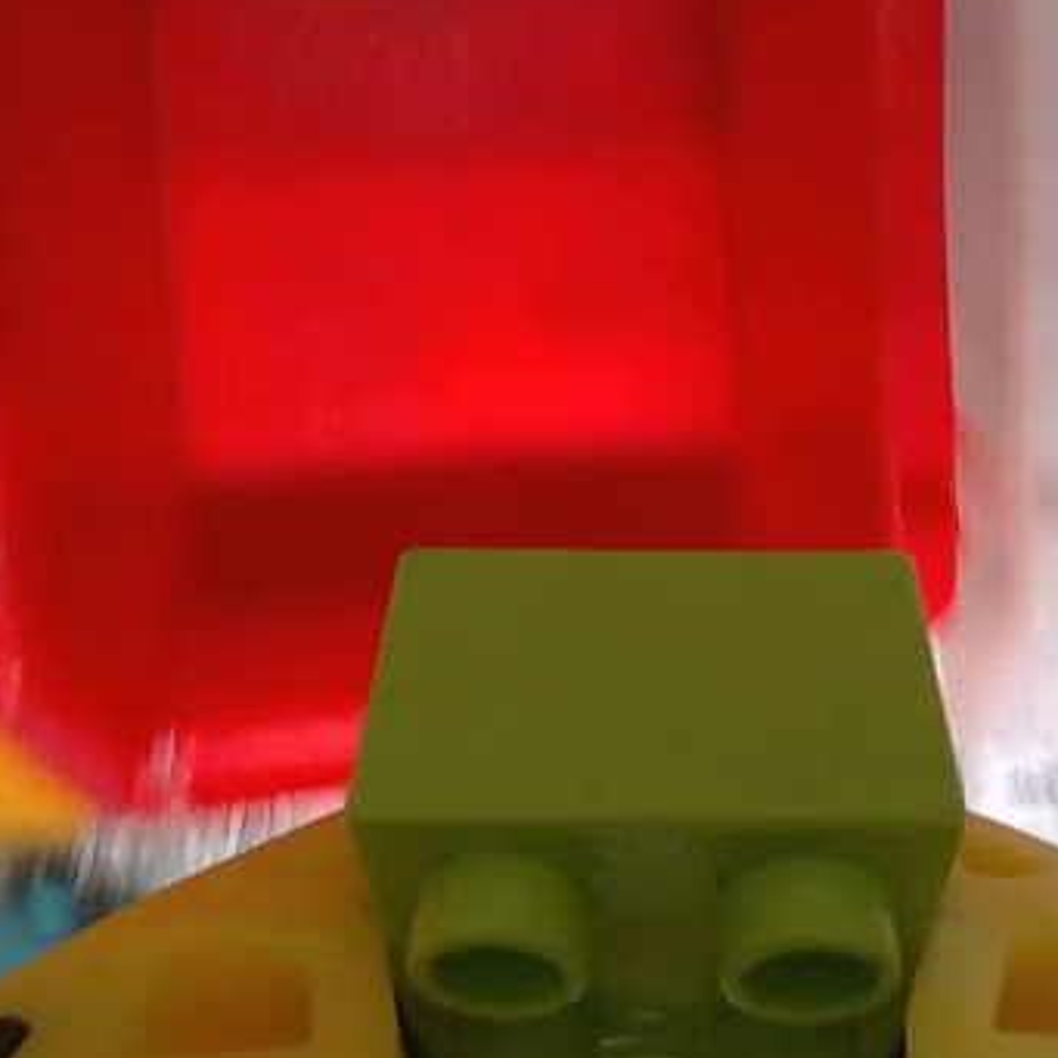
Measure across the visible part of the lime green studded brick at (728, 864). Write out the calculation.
Real size: about 3.0 cm
Endpoints: (364, 864), (950, 864)
Size in pixels = 950 - 364 = 586 px
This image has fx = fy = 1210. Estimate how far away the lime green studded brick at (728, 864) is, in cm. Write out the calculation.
Depth = focal length * real size / size in pixels = 1210 * 3.0 / 586 = 6.2 cm
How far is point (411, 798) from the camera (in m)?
0.061
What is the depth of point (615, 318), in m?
0.216
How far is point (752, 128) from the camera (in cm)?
19.5
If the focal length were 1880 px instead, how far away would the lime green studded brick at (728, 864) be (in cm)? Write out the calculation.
Depth = focal length * real size / size in pixels = 1880 * 3.0 / 586 = 9.6 cm
